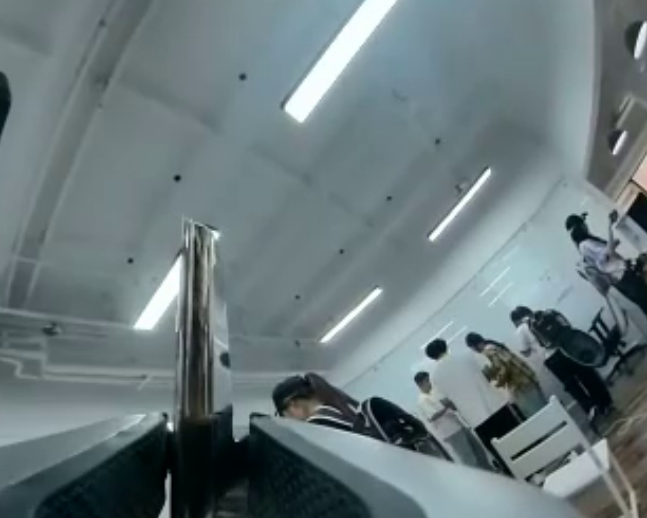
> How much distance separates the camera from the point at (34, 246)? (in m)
roughly 1.827 m
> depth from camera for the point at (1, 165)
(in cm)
roughly 138.4 cm
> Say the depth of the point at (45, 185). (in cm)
roughly 162.1 cm
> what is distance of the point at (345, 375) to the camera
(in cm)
roughly 561.8 cm
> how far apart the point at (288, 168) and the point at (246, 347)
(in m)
roughly 2.847 m
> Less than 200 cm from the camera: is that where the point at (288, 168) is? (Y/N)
N
